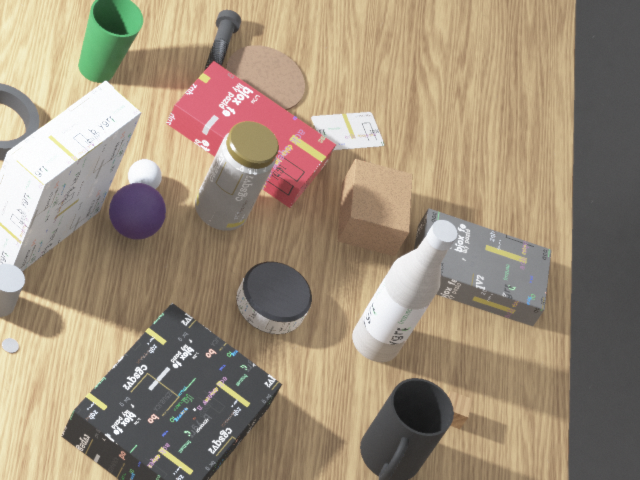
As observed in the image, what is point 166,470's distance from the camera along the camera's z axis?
2615mm

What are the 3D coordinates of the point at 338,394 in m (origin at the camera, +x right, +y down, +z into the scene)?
(0.022, 0.180, 2.818)

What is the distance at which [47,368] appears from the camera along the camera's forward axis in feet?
8.890

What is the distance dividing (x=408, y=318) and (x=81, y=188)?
405 mm

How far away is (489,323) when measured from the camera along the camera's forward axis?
9.686ft

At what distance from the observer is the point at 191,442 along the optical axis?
2.646 m

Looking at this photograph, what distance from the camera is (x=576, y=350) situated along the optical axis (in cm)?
396.3

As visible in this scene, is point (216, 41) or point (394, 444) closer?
point (394, 444)

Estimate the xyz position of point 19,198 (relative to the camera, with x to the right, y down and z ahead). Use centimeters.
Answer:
(-33.0, -4.6, 265.0)

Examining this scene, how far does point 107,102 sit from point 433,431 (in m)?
0.528

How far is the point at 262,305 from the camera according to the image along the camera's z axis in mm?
2813

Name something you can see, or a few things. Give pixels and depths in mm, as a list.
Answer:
- bottle (403, 296): 2761 mm

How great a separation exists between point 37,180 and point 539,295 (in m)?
0.680

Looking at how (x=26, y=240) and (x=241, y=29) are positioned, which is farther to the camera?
(x=241, y=29)

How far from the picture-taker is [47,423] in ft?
8.754

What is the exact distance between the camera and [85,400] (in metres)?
2.633

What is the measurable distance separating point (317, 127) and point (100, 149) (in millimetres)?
437

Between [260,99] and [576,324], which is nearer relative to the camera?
[260,99]
